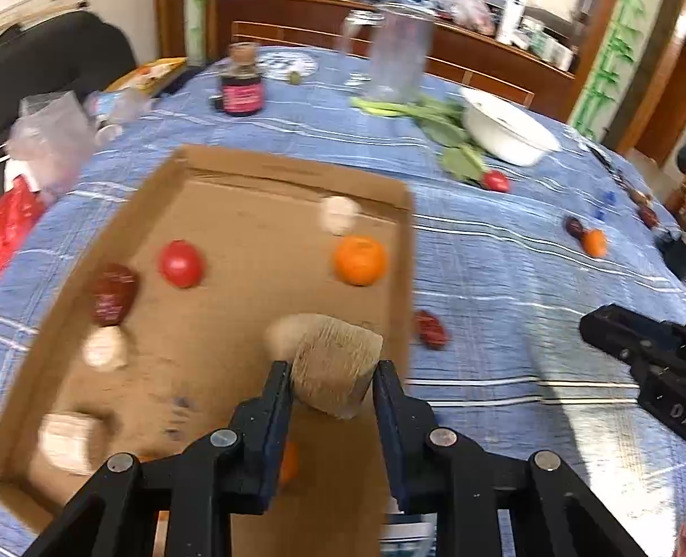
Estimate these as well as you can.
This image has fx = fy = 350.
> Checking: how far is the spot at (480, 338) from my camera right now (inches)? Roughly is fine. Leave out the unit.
9
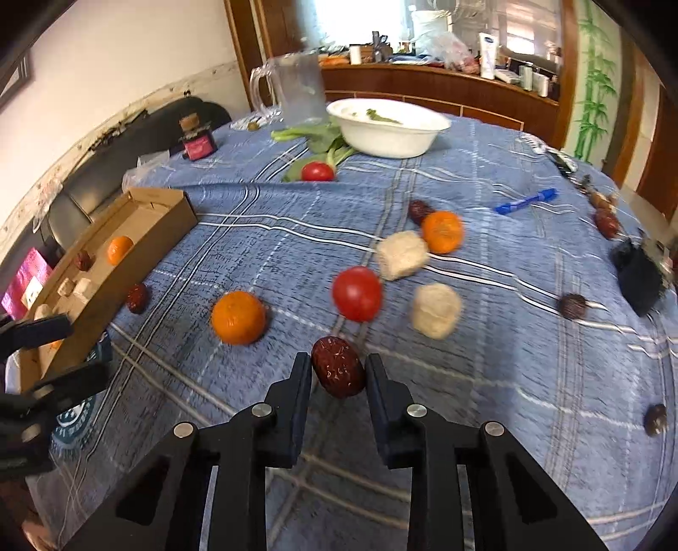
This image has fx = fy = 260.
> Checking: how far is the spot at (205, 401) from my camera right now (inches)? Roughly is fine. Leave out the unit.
5
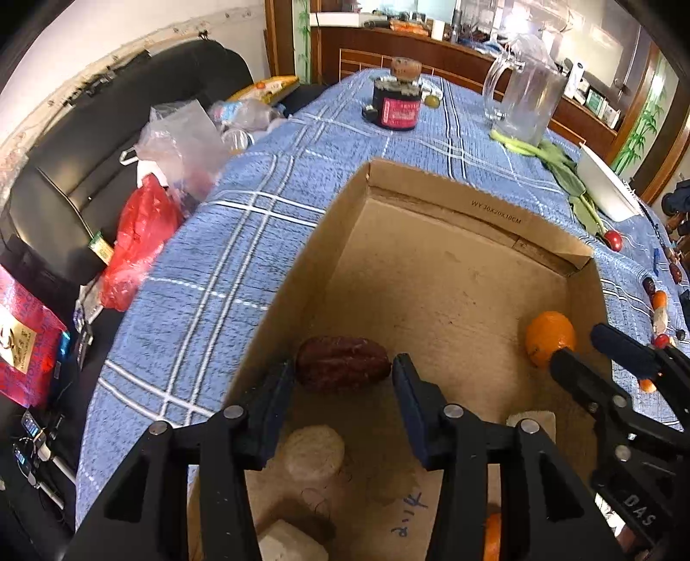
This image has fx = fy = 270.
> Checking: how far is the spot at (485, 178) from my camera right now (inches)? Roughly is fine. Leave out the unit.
9
